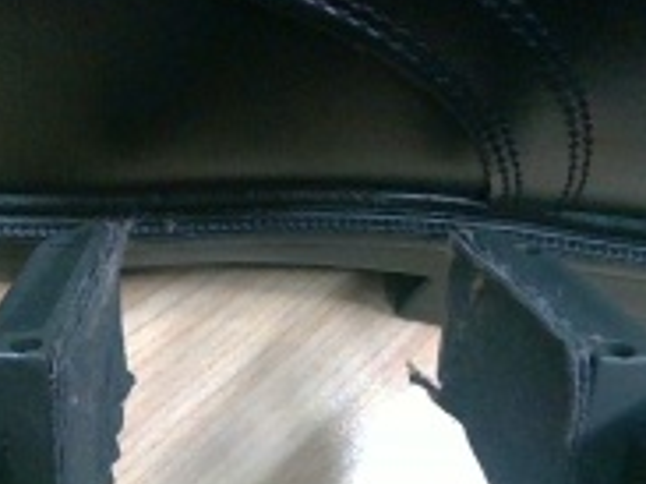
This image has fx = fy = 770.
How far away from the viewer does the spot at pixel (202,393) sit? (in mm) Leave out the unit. 123
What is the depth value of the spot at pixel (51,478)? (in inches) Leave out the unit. 2.6
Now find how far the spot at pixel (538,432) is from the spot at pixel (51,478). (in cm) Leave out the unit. 4.8
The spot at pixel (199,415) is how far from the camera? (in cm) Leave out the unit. 12.1
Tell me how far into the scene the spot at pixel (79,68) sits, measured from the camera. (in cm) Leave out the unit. 9.4
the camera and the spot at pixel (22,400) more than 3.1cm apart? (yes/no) Yes
